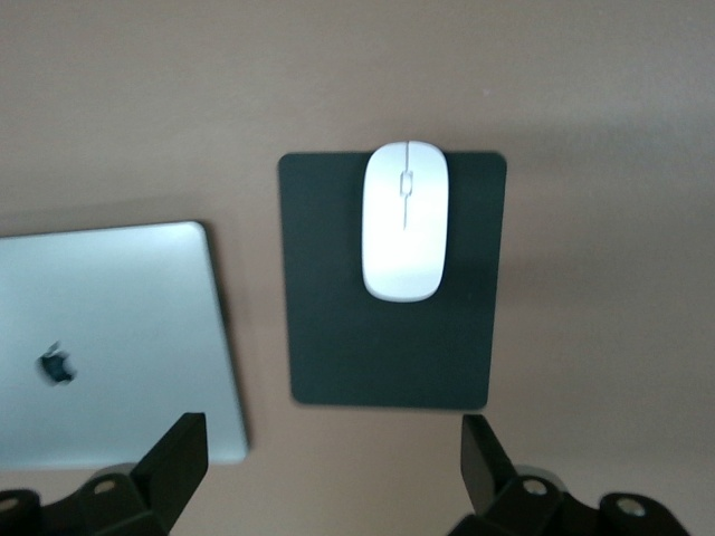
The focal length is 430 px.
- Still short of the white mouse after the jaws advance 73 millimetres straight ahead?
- yes
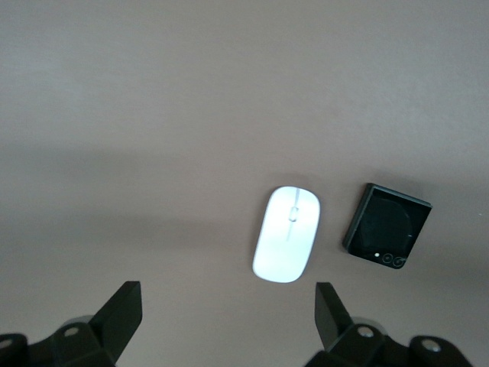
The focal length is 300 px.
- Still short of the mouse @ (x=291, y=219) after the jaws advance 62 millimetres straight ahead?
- yes
